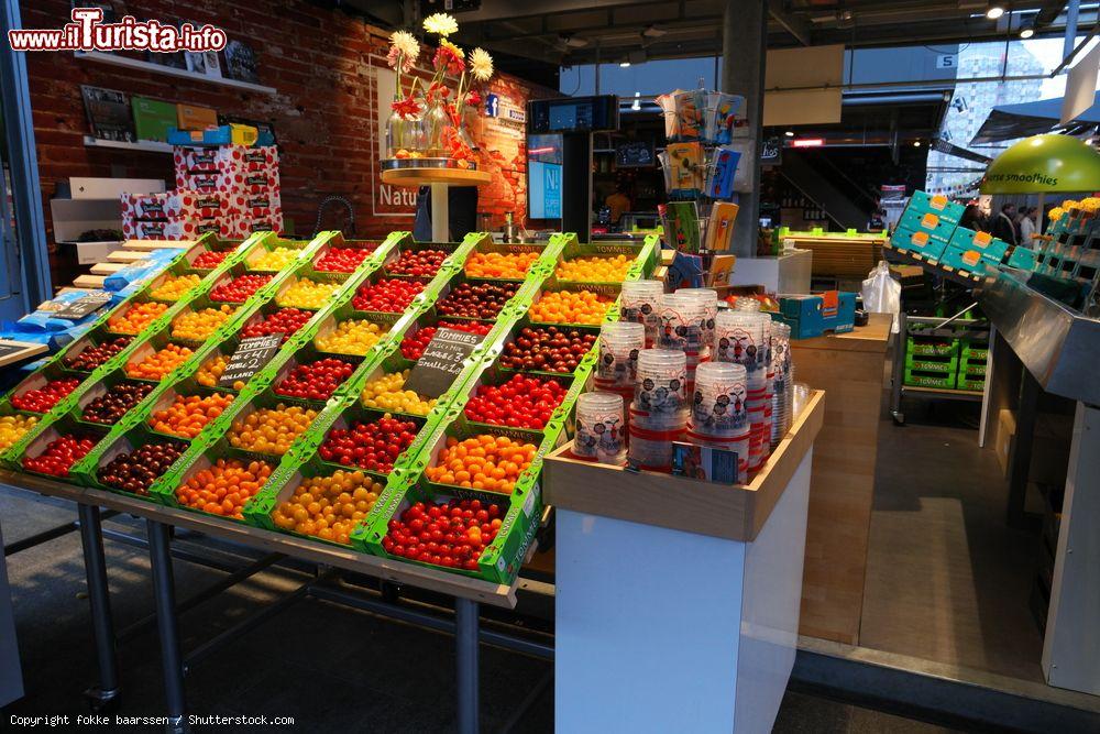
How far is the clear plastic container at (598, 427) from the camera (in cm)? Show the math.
Opposite edges: (598, 391), (598, 462)
Actual size: about 17.1 cm
Size in pixels = 462 - 391 = 71 px
Focal length: about 750 px
Distance = focal length * actual size / size in pixels = 750 * 17.1 / 71 = 180.6 cm
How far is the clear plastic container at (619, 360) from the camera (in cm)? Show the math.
Opposite edges: (627, 321), (610, 392)
Actual size: about 18.6 cm
Size in pixels = sqrt((627 - 610)^2 + (392 - 321)^2) = 73 px
Distance = focal length * actual size / size in pixels = 750 * 18.6 / 73 = 191.1 cm
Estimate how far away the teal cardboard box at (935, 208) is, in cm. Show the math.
Opposite edges: (908, 201), (960, 220)
Actual size: about 38.3 cm
Size in pixels = sqrt((960 - 908)^2 + (220 - 201)^2) = 55 px
Distance = focal length * actual size / size in pixels = 750 * 38.3 / 55 = 522.3 cm
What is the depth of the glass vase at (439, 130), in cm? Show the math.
Opposite edges: (436, 104), (439, 157)
Actual size: about 26.8 cm
Size in pixels = sqrt((439 - 436)^2 + (157 - 104)^2) = 53 px
Distance = focal length * actual size / size in pixels = 750 * 26.8 / 53 = 379.2 cm
